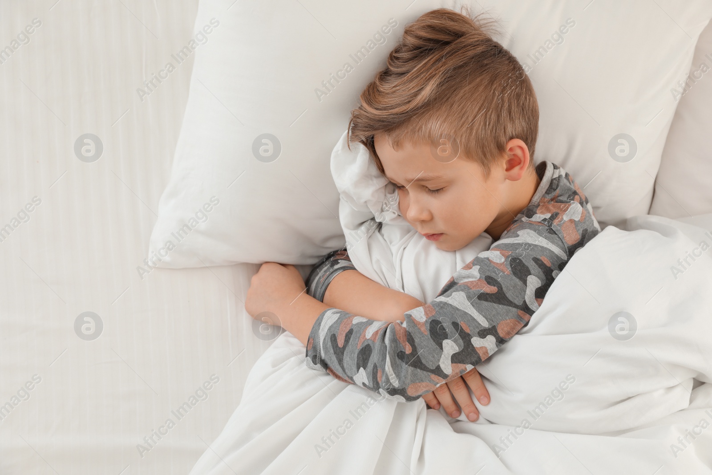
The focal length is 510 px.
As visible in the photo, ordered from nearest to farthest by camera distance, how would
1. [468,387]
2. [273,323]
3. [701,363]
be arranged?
[701,363]
[468,387]
[273,323]

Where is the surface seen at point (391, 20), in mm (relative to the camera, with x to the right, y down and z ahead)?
(59, -363, 861)

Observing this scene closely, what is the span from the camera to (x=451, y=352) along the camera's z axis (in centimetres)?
73

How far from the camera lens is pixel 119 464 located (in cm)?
78

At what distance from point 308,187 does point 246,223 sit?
0.43 ft

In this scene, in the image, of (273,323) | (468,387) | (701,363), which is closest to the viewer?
(701,363)

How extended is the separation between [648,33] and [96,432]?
3.69 ft

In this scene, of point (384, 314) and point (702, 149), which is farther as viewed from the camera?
point (702, 149)

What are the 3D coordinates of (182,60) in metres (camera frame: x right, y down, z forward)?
(-0.37, -0.38, 1.11)

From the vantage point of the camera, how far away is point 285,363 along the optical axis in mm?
848

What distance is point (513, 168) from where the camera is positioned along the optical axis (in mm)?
829

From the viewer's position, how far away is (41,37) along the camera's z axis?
1056 mm

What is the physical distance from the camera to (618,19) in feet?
2.92

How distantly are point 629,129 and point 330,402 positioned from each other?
0.71 meters

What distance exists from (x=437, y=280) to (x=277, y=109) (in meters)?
0.40

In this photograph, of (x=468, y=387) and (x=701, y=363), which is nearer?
(x=701, y=363)

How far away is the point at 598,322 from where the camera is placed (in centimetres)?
70

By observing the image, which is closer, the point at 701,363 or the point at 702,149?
the point at 701,363

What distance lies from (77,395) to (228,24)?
66 centimetres

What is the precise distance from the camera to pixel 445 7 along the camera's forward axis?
0.88 m

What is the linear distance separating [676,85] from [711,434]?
2.00 ft

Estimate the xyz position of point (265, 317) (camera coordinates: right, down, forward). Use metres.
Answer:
(-0.17, 0.15, 0.95)

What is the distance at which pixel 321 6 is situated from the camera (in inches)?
33.4
